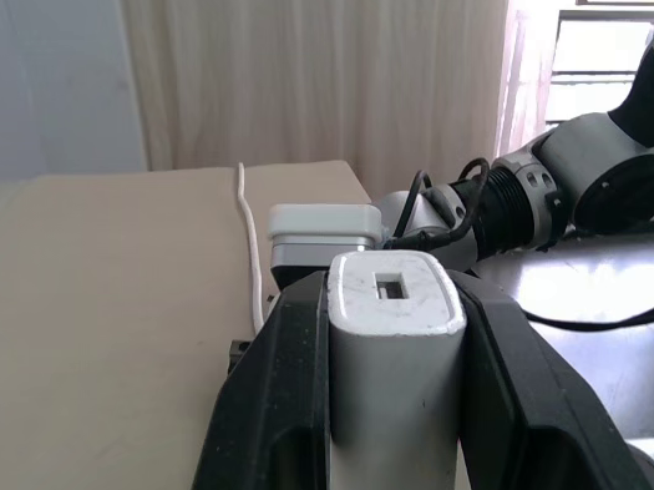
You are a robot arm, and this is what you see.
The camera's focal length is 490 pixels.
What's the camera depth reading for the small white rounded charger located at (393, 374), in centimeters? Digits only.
7.5
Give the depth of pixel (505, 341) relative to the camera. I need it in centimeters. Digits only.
7.0
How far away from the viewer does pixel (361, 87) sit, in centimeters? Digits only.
156.1
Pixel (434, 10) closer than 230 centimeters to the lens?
yes
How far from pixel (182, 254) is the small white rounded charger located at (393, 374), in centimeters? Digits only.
40.1
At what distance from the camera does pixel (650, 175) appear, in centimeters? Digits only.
29.0
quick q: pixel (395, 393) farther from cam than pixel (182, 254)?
no
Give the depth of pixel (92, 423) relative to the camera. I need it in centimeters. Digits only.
26.5
